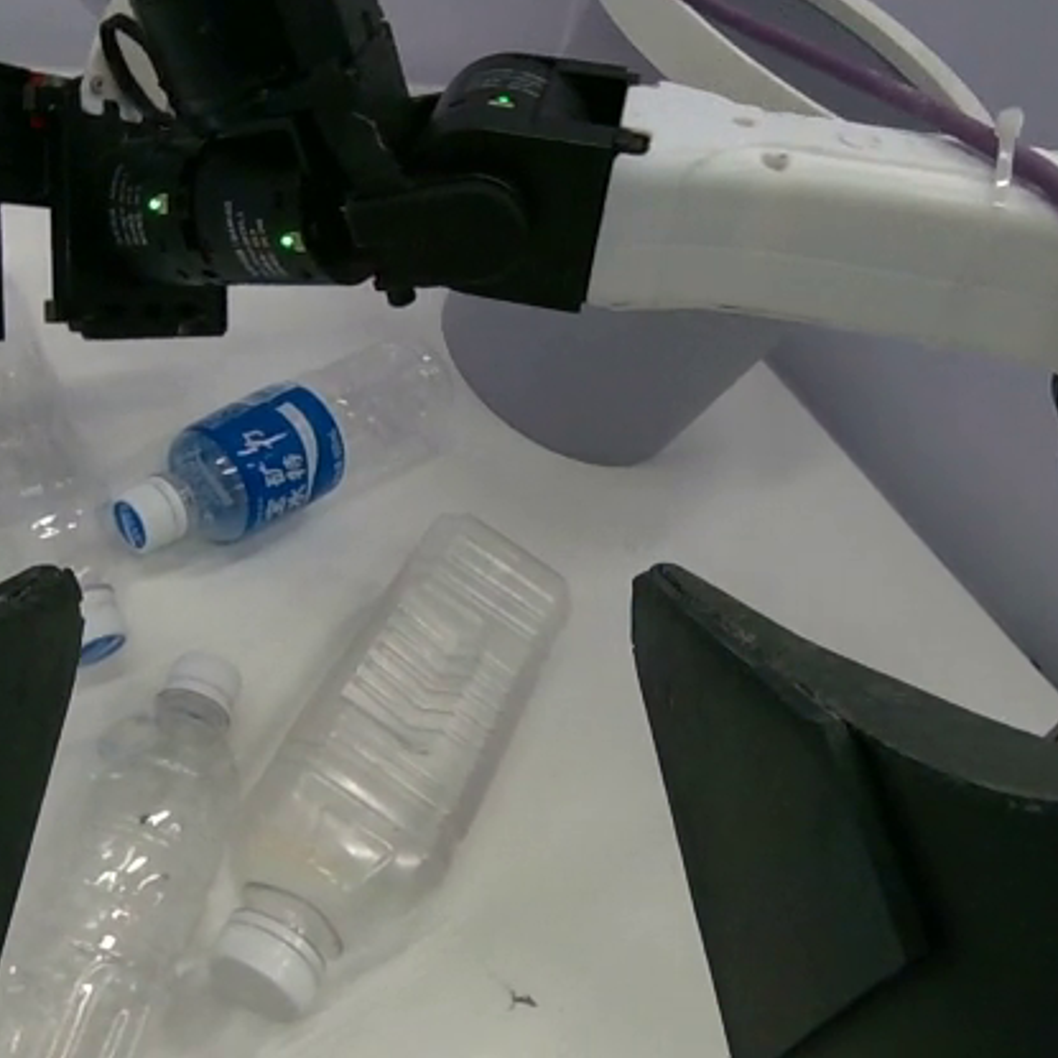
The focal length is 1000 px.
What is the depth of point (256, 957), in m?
0.347
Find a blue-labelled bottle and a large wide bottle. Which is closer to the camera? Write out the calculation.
Blue-labelled bottle: pixel (332, 439), depth ≈ 51.3 cm
Large wide bottle: pixel (363, 809), depth ≈ 36.5 cm
Compare the depths: 36.5 < 51.3
Closer: large wide bottle
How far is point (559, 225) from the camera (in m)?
0.295
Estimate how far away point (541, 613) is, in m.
0.463
